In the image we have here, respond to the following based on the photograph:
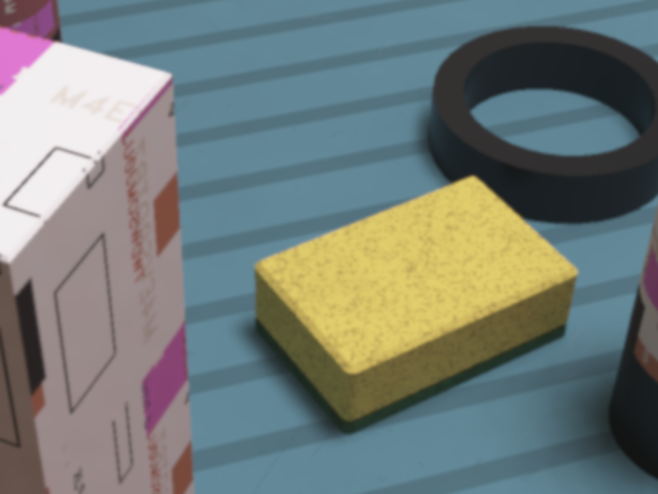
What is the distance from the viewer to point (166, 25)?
26.36 inches

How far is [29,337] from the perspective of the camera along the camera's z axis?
256mm

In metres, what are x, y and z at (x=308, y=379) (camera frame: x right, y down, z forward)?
(-0.007, 0.045, 0.501)

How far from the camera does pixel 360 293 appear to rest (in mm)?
495

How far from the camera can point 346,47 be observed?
0.660m

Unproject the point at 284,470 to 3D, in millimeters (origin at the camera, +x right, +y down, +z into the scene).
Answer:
(-14, 73, 478)

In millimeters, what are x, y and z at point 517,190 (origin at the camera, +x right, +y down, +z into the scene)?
(72, -21, 568)

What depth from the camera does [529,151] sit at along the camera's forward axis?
56.9 centimetres

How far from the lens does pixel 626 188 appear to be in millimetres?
569

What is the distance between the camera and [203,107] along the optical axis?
24.57 inches

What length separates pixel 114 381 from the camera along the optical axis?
0.974 feet

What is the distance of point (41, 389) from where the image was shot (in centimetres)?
26.6
